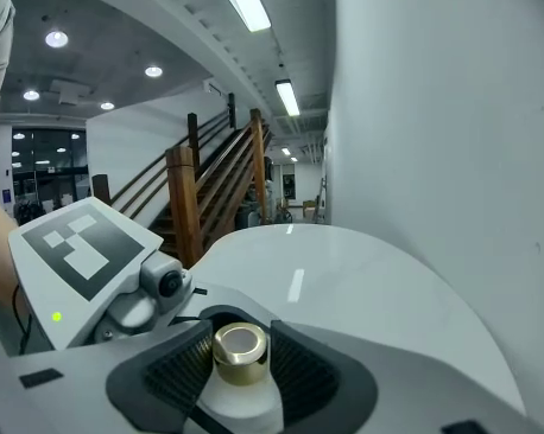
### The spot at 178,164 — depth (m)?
1.209 metres

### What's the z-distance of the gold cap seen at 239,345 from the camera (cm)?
9.1 centimetres

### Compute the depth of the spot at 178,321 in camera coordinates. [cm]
10.3 centimetres

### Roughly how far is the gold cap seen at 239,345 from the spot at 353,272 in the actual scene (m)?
0.374 metres

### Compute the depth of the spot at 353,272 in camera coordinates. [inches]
15.7 inches

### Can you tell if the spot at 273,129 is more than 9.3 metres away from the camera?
no

